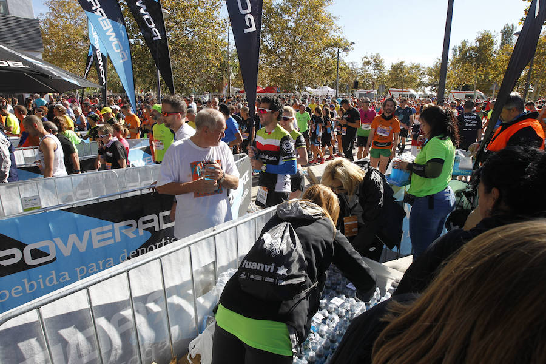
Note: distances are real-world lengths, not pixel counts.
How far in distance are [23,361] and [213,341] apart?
1.26 meters

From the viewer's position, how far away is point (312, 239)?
1.91 metres

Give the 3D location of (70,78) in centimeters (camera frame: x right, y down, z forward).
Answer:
(-390, -199, 604)

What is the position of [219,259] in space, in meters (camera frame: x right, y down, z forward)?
(-0.51, 0.74, 2.96)

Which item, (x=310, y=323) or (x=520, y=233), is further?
(x=310, y=323)

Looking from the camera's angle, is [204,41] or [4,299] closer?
[4,299]

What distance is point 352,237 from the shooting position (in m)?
3.16

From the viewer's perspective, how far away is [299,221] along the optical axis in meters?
2.02

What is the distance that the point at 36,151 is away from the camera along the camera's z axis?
25.5 feet

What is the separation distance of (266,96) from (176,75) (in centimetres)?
2231

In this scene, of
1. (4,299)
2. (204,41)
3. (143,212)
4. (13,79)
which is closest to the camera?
(4,299)

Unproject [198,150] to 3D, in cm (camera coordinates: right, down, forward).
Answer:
(-75, -32, 316)

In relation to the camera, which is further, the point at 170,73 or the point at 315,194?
the point at 170,73

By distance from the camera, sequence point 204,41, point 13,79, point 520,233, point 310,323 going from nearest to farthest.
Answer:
point 520,233, point 310,323, point 13,79, point 204,41

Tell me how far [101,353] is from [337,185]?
2276mm

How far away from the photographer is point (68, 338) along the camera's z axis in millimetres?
2143

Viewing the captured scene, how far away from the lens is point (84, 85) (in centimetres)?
646

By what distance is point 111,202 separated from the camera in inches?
156

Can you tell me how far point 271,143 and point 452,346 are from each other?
391cm

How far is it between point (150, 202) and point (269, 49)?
30.8 m

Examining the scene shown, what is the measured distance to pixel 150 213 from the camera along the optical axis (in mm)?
4383

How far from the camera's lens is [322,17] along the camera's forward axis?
30844mm

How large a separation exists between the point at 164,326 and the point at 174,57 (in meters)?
23.5
